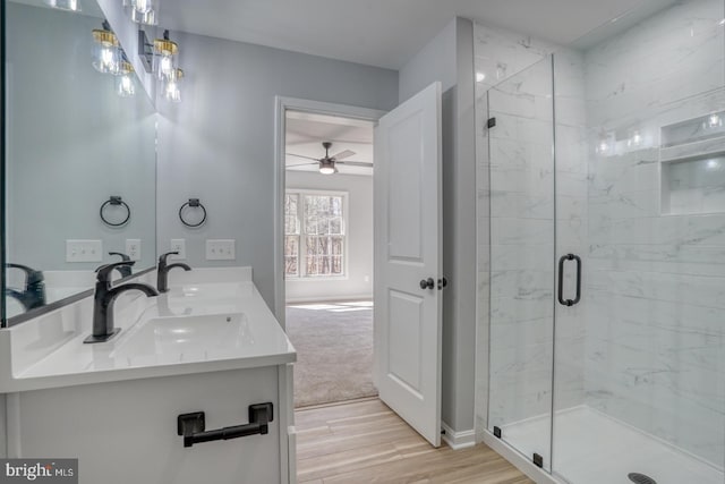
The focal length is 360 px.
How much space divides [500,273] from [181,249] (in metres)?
1.97

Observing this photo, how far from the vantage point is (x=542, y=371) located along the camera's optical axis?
229cm

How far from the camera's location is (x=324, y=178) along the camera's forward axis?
6.77 meters

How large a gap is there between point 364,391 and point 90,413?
7.43 ft

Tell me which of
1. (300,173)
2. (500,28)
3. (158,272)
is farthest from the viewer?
(300,173)

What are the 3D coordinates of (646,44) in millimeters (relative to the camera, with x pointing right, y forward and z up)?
(1737, 2180, 1206)

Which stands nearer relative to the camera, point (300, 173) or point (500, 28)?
point (500, 28)

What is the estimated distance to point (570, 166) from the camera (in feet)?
7.99

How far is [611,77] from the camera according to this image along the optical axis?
93.2 inches

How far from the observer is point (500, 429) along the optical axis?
2084 mm

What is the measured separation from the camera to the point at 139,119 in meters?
1.83

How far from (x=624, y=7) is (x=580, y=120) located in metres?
0.66

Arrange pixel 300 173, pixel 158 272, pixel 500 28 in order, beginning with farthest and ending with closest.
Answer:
pixel 300 173, pixel 500 28, pixel 158 272

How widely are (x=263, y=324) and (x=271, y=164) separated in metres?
1.47

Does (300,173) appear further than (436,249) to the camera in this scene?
Yes

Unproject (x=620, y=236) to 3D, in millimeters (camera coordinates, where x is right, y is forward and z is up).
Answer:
(1713, 2367, 38)

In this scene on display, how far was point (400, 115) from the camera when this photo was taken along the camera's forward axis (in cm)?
237

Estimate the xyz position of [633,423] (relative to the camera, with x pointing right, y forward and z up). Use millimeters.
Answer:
(1714, 2250, -1145)

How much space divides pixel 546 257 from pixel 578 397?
1.05m

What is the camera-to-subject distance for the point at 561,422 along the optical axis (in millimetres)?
2285

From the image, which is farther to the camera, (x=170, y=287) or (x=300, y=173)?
(x=300, y=173)

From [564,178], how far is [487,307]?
41.6 inches

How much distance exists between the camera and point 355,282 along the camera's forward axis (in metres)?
7.07
